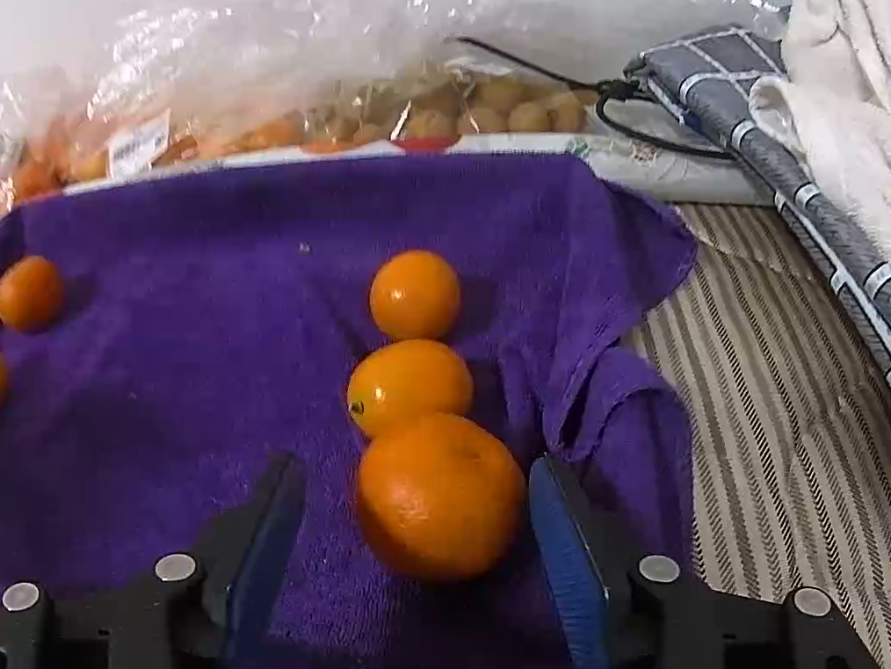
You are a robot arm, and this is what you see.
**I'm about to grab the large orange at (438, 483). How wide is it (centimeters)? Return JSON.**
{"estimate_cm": 3.7}

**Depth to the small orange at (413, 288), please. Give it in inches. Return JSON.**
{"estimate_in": 6.9}

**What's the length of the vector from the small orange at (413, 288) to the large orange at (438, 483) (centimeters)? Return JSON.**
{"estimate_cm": 7.9}

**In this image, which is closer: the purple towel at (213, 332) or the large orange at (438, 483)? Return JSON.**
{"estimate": "large orange"}

